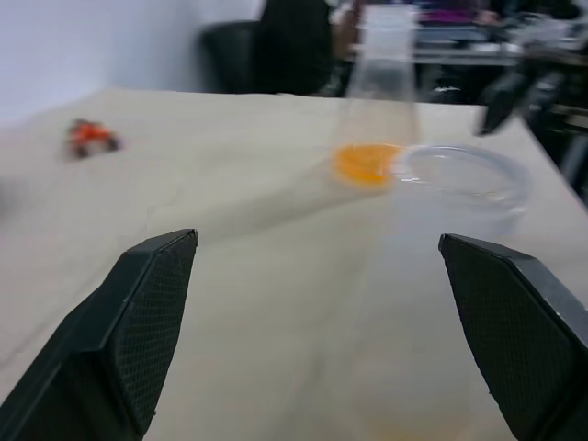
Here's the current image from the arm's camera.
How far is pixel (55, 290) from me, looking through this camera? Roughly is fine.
25 centimeters
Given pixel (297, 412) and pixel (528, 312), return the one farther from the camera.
Pixel (297, 412)
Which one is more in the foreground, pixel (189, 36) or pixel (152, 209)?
Pixel (152, 209)
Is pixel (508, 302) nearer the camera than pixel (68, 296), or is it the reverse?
Pixel (508, 302)
